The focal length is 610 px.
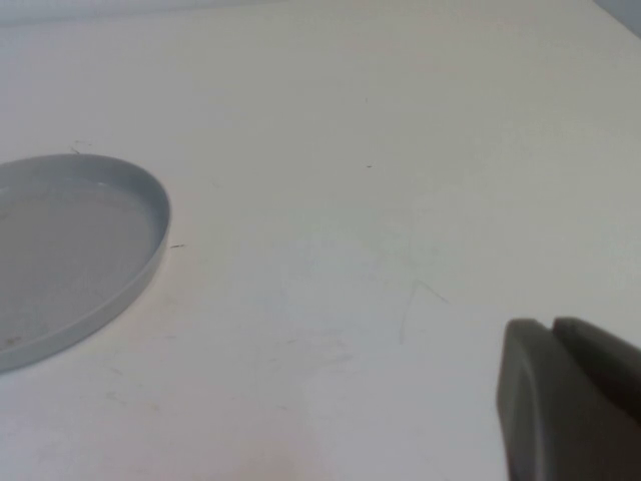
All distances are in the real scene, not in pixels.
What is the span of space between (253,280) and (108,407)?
10.4cm

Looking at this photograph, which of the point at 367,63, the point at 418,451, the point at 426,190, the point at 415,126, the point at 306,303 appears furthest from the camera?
the point at 367,63

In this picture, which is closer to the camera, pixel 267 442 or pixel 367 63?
pixel 267 442

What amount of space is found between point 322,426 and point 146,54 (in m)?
0.504

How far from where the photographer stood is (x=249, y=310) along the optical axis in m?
0.328

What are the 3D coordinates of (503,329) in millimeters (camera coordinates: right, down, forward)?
(93, 38, 308)

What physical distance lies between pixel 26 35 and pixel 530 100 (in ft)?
1.858

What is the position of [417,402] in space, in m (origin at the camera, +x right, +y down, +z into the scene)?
(0.045, 0.067, 0.276)

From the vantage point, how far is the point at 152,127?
19.95 inches

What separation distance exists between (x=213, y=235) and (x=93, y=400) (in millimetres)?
131

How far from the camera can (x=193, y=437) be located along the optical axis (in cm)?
26.6

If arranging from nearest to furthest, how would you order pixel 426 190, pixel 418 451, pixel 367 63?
pixel 418 451 → pixel 426 190 → pixel 367 63

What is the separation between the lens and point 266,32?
0.681 meters

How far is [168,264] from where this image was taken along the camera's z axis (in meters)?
0.362

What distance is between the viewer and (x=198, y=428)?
0.886 ft

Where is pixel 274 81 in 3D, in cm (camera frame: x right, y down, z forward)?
(-4.1, -16.1, 57.0)

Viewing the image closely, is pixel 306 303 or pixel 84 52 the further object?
pixel 84 52

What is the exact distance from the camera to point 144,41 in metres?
0.673

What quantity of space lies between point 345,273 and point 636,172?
22.2 centimetres

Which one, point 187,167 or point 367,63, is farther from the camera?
point 367,63

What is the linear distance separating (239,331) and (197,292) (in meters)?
0.042

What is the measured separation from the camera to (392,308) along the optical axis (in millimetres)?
323

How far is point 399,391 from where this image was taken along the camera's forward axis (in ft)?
0.922
